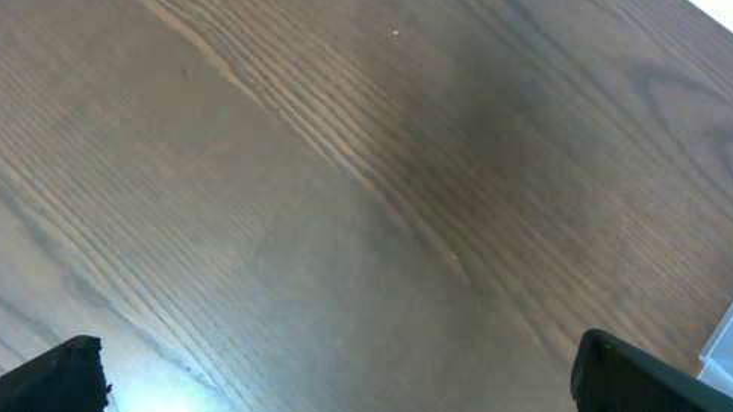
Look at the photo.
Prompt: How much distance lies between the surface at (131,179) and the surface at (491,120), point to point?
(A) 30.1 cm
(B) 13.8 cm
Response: A

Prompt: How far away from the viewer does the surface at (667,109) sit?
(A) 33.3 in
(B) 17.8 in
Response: B

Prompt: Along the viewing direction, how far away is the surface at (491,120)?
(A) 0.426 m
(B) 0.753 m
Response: A

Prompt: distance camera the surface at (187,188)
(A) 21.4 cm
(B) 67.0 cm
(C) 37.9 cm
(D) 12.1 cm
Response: C

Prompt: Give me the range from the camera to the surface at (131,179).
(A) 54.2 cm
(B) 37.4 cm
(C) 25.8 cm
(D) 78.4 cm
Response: B

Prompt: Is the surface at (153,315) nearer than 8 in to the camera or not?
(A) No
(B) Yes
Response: A

